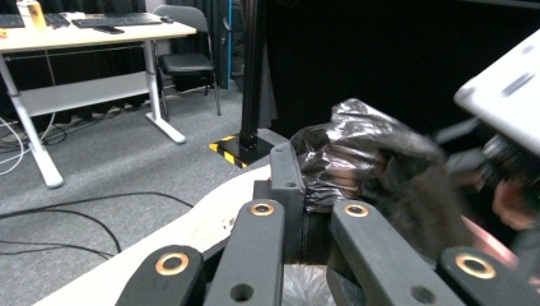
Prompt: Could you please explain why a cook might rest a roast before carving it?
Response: Resting a roast helps it keep more of its juices when it is carved.

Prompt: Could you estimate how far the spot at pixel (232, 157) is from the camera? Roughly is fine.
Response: 6 ft.

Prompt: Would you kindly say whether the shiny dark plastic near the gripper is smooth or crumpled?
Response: The shiny dark plastic is crumpled.

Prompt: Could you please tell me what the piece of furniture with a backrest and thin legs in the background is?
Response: It is a dark chair.

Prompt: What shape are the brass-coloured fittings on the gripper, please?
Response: Round, like rings

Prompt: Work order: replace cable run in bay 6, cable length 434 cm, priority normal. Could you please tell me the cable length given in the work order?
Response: 434 cm

